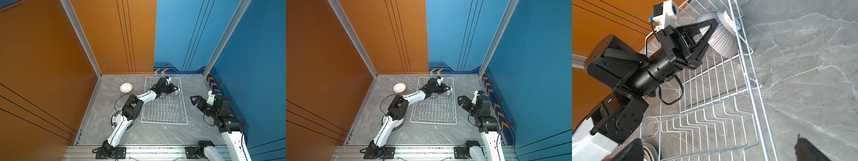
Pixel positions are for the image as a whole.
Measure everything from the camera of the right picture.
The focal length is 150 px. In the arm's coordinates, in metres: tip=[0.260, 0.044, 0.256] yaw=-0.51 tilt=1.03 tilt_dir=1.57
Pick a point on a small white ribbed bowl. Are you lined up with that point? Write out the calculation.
Small white ribbed bowl: pixel (724, 40)
Spot straight below the gripper: (805, 130)
Offset right in the image ~ -0.107 m
Offset up in the image ~ 0.166 m
Image right, in the arm's axes = (cos(yaw), sin(yaw)) = (cos(-0.51), sin(-0.51)) = (0.873, -0.488)
Image up, in the arm's axes = (-sin(yaw), cos(yaw)) = (0.488, 0.873)
Move = offset right * image right + offset up * image up = -0.107 * (0.873, -0.488) + 0.166 * (0.488, 0.873) = (-0.012, 0.197) m
Target = tip + move = (0.260, 0.044) + (-0.012, 0.197) = (0.248, 0.241) m
Length of the move = sqrt((-0.012)**2 + 0.197**2) = 0.197 m
Lined up (within 0.02 m)? 0.197 >= 0.02, so no
